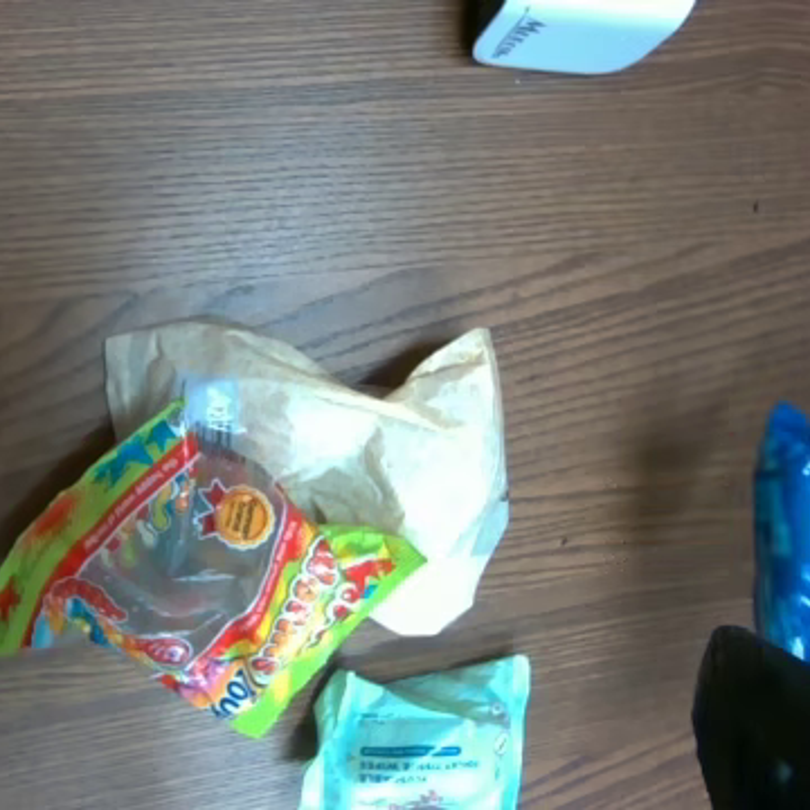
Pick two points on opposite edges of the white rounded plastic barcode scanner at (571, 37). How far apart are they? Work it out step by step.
Actual size ≈ 8.7 cm
Opposite edges: (478, 37), (667, 37)
Size in pixels = 667 - 478 = 189 px
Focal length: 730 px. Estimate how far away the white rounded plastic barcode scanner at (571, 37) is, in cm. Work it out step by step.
Depth = focal length · actual size / size in pixels = 730 · 8.7 / 189 = 33.6 cm
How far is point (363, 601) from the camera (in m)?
0.322
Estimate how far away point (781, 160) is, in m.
0.405
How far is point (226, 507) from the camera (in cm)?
29.4
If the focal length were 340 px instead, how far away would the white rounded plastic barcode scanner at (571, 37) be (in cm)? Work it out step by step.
Depth = focal length · actual size / size in pixels = 340 · 8.7 / 189 = 15.7 cm
